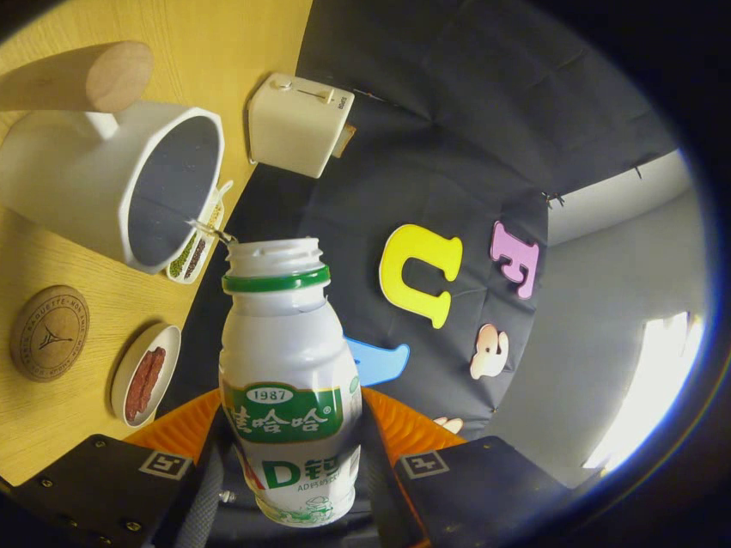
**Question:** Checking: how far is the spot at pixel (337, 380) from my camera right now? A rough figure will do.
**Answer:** About 9 cm.

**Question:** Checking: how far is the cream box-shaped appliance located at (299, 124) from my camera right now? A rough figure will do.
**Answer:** About 36 cm.

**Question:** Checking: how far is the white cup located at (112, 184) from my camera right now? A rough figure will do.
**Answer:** About 5 cm.

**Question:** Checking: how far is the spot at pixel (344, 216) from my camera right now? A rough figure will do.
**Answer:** About 74 cm.

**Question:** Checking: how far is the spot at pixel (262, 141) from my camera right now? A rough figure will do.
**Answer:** About 42 cm.

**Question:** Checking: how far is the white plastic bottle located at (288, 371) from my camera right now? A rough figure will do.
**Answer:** About 8 cm.

